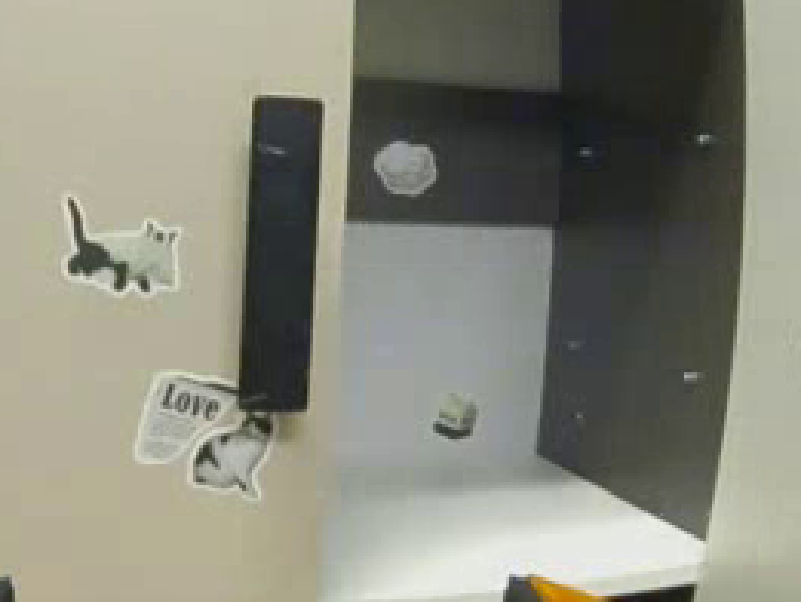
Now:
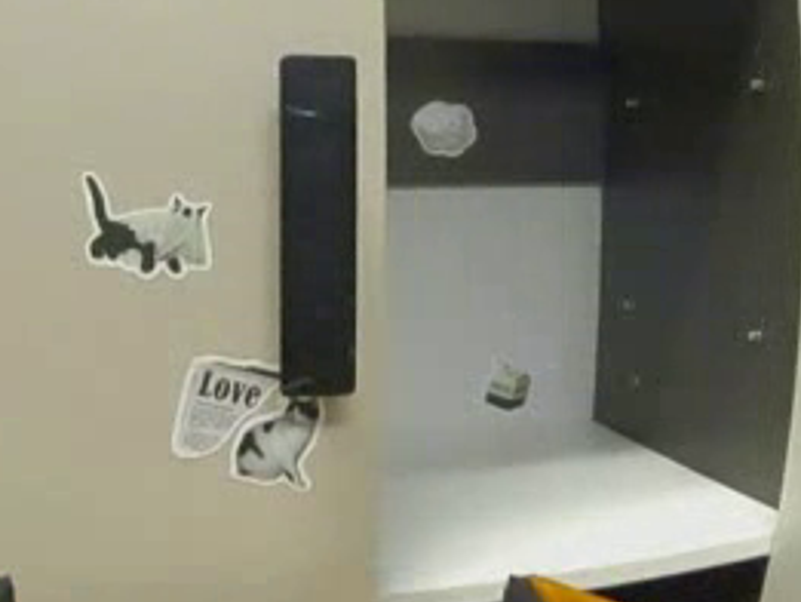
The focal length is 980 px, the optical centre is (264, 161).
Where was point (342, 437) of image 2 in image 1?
[293, 452]
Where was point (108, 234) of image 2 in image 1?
[85, 253]
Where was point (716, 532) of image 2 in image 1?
[648, 559]
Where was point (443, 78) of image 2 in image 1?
[407, 120]
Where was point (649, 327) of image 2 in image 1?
[593, 364]
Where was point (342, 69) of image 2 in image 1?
[310, 111]
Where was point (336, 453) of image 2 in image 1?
[286, 466]
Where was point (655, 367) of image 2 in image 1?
[597, 402]
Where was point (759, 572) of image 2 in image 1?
[686, 598]
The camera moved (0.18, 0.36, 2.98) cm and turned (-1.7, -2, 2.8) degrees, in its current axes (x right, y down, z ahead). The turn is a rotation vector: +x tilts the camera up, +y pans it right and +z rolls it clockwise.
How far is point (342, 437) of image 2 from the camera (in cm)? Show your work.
Same point in image 1: (293, 452)
Lens distortion: too large to triangulate
Estimated depth ≈ 39.1 cm
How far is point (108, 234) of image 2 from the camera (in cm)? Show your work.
Same point in image 1: (85, 253)
Lens distortion: too large to triangulate
Estimated depth ≈ 38.0 cm
